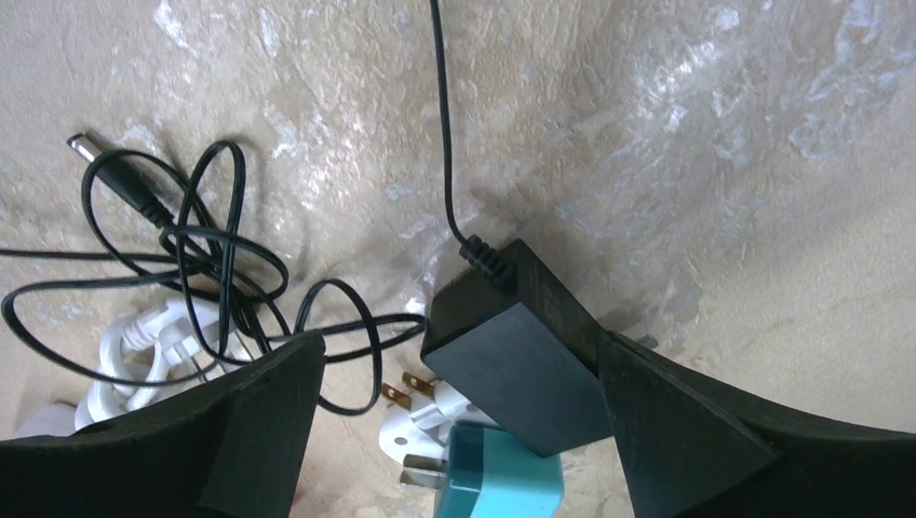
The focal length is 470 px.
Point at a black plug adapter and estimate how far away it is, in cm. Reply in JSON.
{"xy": [510, 342], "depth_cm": 14.3}
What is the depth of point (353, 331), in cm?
18.3
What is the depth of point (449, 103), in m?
0.132
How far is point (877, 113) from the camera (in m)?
0.126
